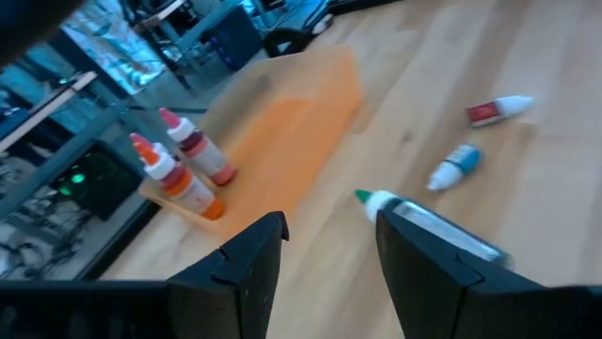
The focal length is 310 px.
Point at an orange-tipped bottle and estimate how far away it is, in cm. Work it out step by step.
Location: (191, 194)
Edge pixels: (166, 191), (188, 169)
Size in pixels = sqrt((188 - 166)^2 + (191 - 169)^2) = 31 px
Physical size ≈ 3.1 cm
Depth = focal length * physical size / size in pixels = 310 * 3.1 / 31 = 31.0 cm
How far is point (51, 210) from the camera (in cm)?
245.9
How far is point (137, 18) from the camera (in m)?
3.182
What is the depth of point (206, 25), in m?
3.101
